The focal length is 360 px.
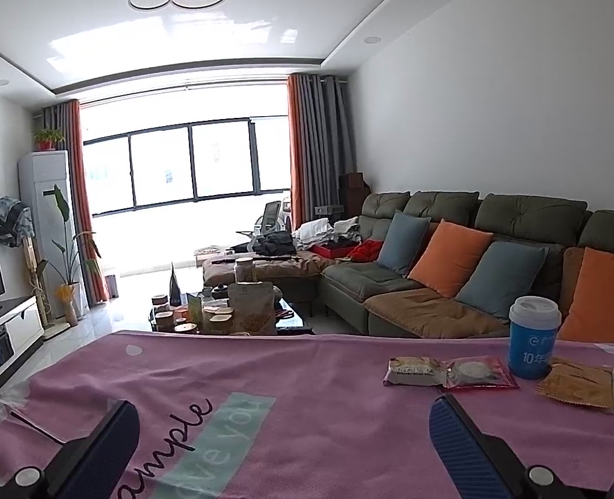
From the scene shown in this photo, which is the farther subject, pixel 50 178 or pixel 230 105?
pixel 230 105

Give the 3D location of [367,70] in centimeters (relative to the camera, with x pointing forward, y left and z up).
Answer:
(333.6, -63.0, 185.1)

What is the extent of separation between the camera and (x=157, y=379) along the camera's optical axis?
342 mm

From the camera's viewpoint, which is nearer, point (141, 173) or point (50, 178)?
point (50, 178)

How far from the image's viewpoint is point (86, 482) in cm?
6.4

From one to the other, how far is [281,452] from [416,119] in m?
2.858

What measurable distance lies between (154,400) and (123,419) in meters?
0.245

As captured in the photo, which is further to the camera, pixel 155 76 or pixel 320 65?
pixel 320 65

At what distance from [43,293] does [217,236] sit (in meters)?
2.620

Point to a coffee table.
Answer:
(291, 324)

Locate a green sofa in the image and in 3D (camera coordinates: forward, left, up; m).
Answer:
(530, 218), at (1.436, -1.040, 0.180)

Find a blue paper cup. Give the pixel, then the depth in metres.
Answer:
[534, 337], 0.299 metres

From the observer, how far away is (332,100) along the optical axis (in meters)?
3.761

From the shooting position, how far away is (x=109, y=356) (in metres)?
0.404

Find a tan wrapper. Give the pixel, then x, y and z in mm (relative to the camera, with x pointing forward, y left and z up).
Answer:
(575, 388), at (260, -268, -122)

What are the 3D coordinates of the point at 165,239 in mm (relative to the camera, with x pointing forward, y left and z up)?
(4699, 1947, 176)

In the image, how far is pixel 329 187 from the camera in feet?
12.513

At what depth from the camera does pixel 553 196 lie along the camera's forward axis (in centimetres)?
147.4

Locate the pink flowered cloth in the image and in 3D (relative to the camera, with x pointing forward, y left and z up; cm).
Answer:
(339, 483), at (19.8, -2.4, -15.1)

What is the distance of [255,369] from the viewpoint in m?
0.367

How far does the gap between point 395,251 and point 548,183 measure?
1.067 meters

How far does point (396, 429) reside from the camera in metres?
0.252
